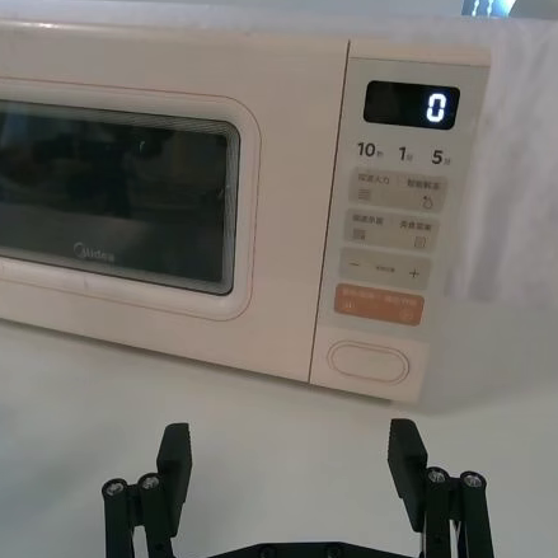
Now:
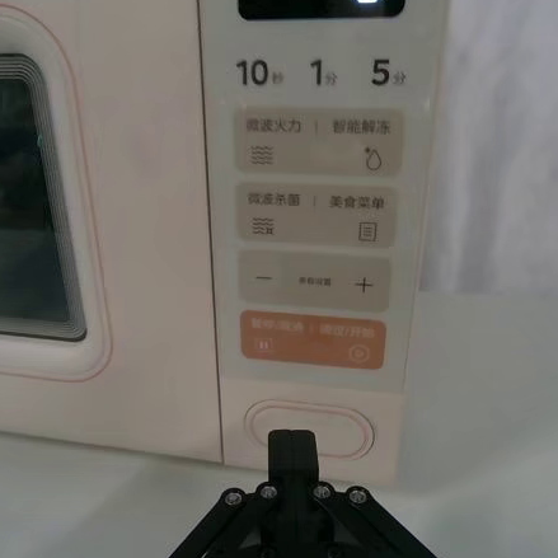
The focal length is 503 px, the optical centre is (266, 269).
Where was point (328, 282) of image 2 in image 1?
[393, 270]
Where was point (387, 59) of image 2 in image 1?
[441, 150]
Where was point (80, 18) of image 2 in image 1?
[271, 109]
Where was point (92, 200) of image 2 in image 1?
[256, 209]
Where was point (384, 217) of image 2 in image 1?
[430, 235]
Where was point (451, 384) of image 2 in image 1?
[458, 357]
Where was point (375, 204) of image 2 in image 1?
[426, 227]
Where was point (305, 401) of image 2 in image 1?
[369, 343]
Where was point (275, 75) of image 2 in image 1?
[378, 152]
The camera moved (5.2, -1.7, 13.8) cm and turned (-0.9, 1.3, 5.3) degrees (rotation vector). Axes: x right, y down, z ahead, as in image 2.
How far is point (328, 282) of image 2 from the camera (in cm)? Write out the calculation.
Same point in image 1: (393, 270)
Lens distortion: small
With the camera's turn undone = (393, 270) rotated by (0.9, -1.3, -5.3) degrees = (380, 251)
Shift in x = 380 - 328 = 52 px
Pixels from centre = 380 - 266 = 114 px
Depth = (focal length · move right - pixels from centre · move ahead) / shift = (503 · 5.2 - 114 · 13.8) / 52 = (2615.6 - 1573.2) / 52 = 1042.4 / 52 = 20.0 cm
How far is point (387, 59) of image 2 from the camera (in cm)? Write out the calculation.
Same point in image 1: (441, 150)
Lens distortion: small
With the camera's turn undone = (441, 150) rotated by (0.9, -1.3, -5.3) degrees = (417, 127)
Shift in y = 127 - 59 = 68 px
Pixels from centre = 127 - 269 = -142 px
Depth = (focal length · move down - pixels from centre · move ahead) / shift = (503 · (-1.7) - (-142) · 13.8) / 68 = (-855.1 - (-1959.6)) / 68 = 1104.5 / 68 = 16.2 cm
